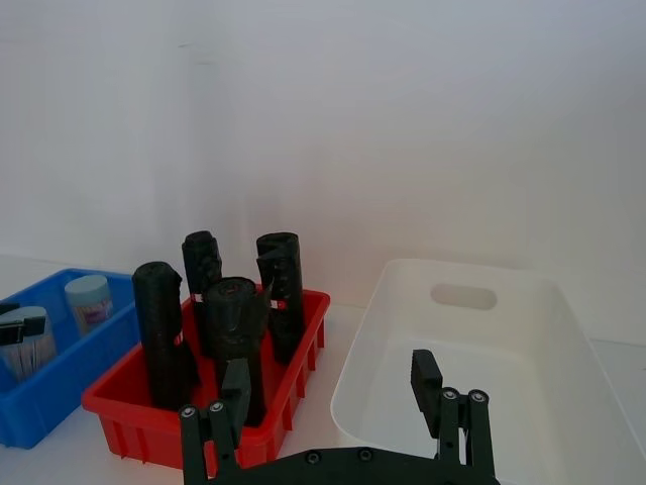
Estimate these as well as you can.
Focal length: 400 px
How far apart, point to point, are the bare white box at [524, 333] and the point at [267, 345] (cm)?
Roughly 32.1 centimeters in a straight line.

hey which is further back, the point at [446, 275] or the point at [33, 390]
I'd go with the point at [446, 275].

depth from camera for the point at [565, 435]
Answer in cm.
Its depth is about 35.1 centimeters.

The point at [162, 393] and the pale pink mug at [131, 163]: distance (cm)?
I don't see a pale pink mug.

